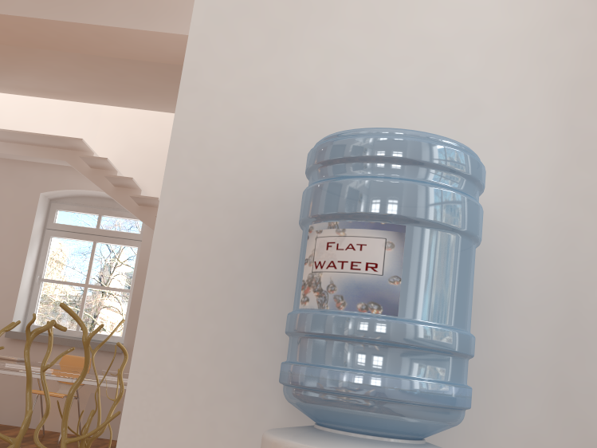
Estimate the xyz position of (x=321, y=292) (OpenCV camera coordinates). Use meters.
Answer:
(0.04, 0.13, 1.33)

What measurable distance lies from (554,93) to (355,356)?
967mm

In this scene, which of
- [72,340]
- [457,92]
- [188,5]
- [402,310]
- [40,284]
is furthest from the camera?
[40,284]

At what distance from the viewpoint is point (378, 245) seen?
130 centimetres

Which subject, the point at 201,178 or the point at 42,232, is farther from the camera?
the point at 42,232

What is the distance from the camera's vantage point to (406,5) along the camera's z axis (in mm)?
1863

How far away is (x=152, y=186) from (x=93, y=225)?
2462mm

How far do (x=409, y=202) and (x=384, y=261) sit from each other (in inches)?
4.7

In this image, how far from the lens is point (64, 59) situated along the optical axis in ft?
20.2

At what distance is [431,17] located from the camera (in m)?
1.86

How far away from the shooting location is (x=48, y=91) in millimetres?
7048

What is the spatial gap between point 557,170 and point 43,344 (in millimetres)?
7293

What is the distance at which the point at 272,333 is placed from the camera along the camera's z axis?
1692 millimetres

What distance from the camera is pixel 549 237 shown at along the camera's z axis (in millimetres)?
1742

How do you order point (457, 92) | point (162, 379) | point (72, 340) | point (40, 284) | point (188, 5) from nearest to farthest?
point (162, 379)
point (457, 92)
point (188, 5)
point (72, 340)
point (40, 284)

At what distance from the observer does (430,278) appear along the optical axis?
1.30 m

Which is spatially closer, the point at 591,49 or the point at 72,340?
the point at 591,49

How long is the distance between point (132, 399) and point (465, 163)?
93cm

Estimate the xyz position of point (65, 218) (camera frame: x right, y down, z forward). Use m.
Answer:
(-3.45, -0.09, 10.40)

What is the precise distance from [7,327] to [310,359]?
93cm

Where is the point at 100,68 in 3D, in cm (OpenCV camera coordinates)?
(-178, -140, 627)

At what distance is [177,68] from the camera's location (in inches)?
239

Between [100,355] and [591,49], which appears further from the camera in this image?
[100,355]
